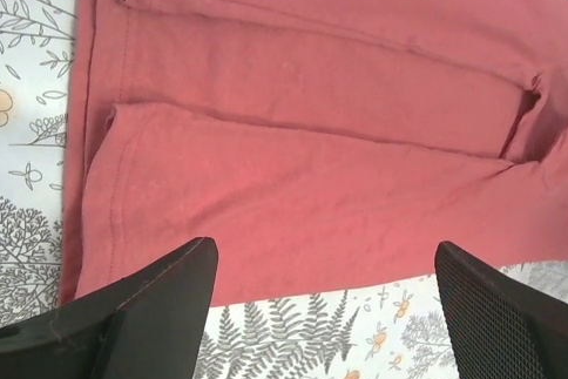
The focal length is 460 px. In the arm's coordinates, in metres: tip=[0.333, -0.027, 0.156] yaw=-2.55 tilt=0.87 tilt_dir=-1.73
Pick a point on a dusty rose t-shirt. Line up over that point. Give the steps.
Dusty rose t-shirt: pixel (331, 92)
Where the gripper would land: (169, 172)
Gap right in the image ≈ 0.112 m
Gap up in the image ≈ 0.038 m
Image right, in the arm's axes = (cos(yaw), sin(yaw)) = (cos(-2.55), sin(-2.55)) = (-0.830, -0.558)
Image up, in the arm's axes = (-sin(yaw), cos(yaw)) = (0.558, -0.830)
Move = gap right * image right + gap up * image up = 0.112 * (-0.830, -0.558) + 0.038 * (0.558, -0.830) = (-0.072, -0.094) m
New position = tip + move = (0.333, -0.027) + (-0.072, -0.094) = (0.261, -0.121) m
Length of the move = sqrt((-0.072)^2 + (-0.094)^2) = 0.118 m
Lined up to begin with (within 0.02 m)? 0.118 >= 0.02, so no
